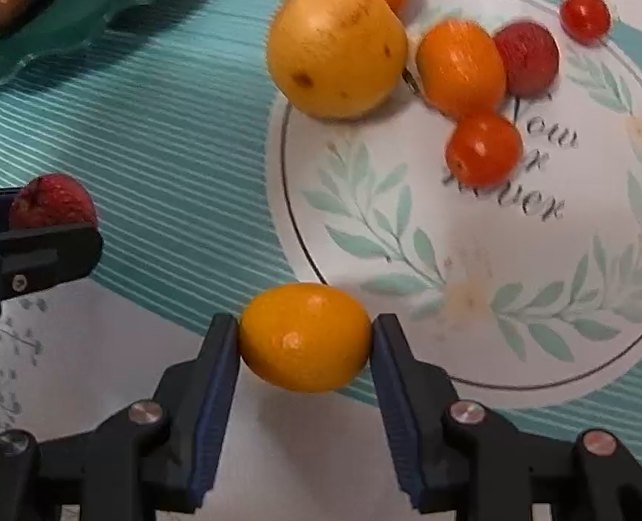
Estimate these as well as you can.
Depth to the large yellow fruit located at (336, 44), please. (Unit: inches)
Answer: 5.4 inches
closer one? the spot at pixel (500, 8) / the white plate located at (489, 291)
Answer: The white plate located at (489, 291)
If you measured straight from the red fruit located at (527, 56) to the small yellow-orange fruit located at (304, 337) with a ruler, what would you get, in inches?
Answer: 5.6 inches
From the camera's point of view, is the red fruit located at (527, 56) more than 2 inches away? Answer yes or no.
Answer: Yes
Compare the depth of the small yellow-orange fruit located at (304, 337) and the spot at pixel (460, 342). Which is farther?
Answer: The spot at pixel (460, 342)
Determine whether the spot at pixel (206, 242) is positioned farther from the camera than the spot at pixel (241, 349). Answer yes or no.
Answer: Yes
